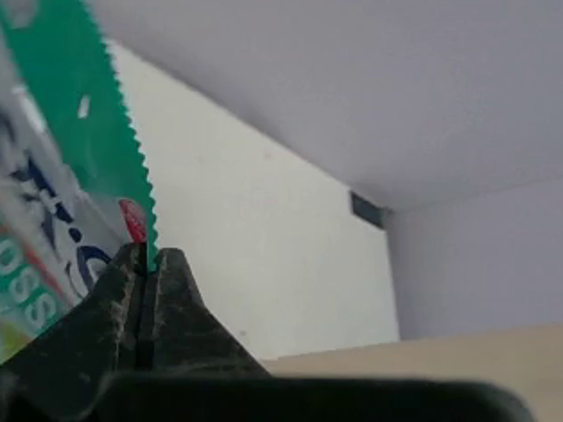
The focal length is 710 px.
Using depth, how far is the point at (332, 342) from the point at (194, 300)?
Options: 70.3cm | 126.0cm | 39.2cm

70.3cm

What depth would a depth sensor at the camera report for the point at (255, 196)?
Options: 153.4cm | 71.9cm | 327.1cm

71.9cm

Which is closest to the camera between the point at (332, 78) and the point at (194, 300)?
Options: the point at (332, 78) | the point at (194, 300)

the point at (194, 300)

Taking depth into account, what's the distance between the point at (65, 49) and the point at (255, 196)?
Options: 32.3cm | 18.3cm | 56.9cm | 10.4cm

56.9cm

